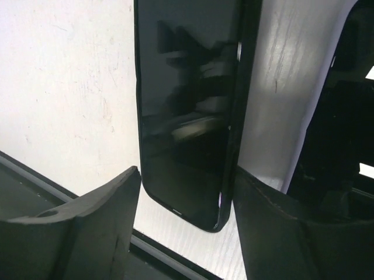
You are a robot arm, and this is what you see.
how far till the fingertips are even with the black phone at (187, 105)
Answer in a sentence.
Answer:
Looking down the gripper's axis, the fingertips are behind the black phone at (187, 105) by 0.7 in.
